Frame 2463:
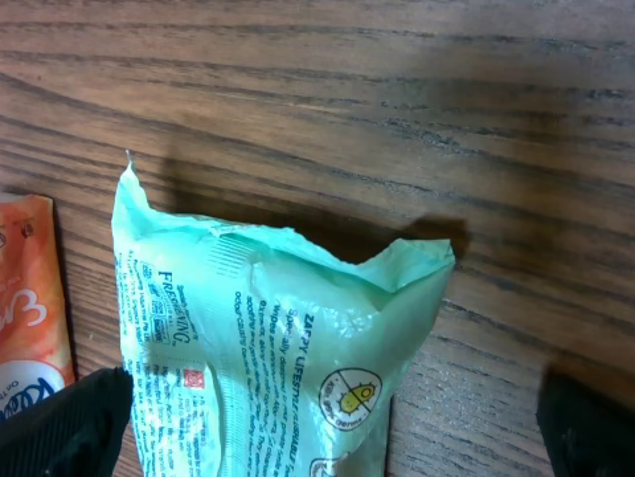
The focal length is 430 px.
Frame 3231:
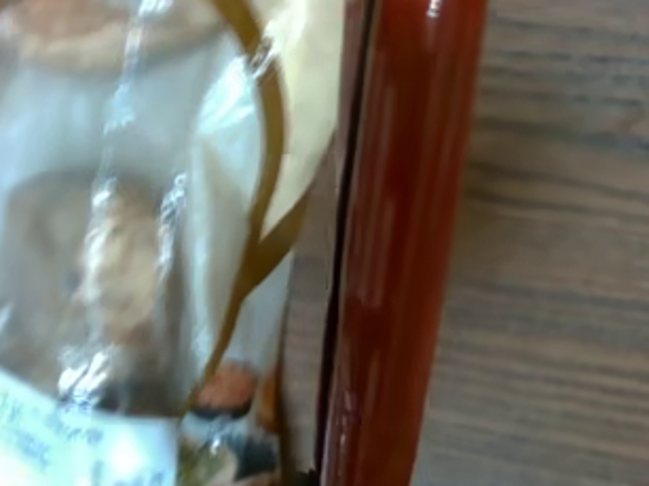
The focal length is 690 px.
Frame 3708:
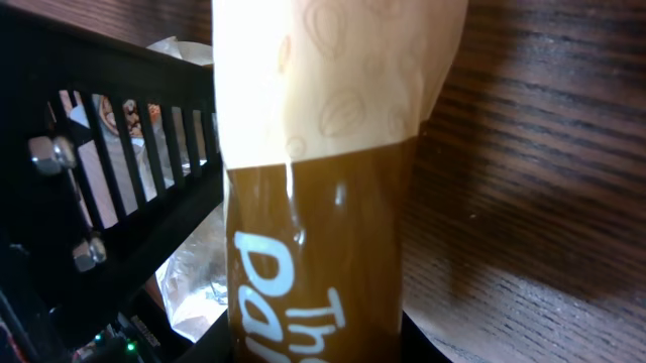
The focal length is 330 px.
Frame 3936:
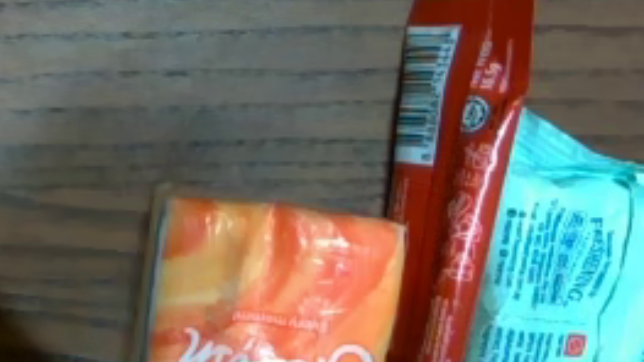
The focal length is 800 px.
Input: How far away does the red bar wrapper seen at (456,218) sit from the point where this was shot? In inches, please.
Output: I'd estimate 6.8 inches.
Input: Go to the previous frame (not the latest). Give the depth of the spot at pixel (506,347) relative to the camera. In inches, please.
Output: 3.9 inches from the camera.
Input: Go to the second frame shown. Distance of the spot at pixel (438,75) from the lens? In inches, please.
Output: 2.8 inches or so.
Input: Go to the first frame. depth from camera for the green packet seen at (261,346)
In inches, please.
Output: Depth: 3.4 inches.
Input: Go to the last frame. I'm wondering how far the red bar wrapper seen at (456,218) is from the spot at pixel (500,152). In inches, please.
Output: Roughly 0.6 inches in a straight line.
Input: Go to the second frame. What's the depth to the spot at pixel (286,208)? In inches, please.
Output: 5.9 inches from the camera.
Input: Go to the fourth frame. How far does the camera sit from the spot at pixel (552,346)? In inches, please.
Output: It's 7.2 inches away.
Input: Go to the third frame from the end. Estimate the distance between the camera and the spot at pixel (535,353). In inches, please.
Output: It's 6.0 inches away.
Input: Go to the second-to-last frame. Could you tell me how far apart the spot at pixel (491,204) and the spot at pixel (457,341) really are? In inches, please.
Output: Best guess: 2.0 inches.
